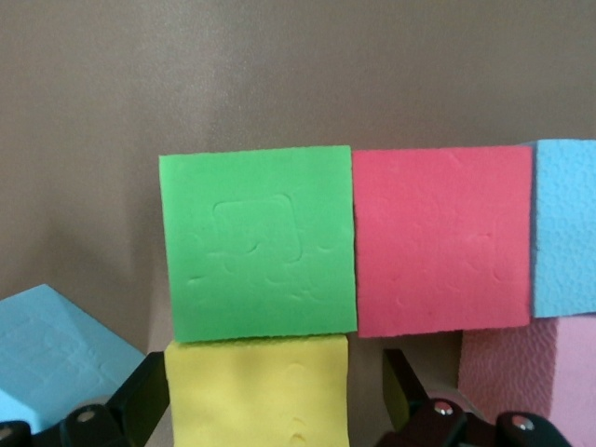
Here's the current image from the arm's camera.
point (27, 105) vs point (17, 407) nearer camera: point (17, 407)
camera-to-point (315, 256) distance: 116 mm
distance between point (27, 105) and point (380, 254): 171 mm
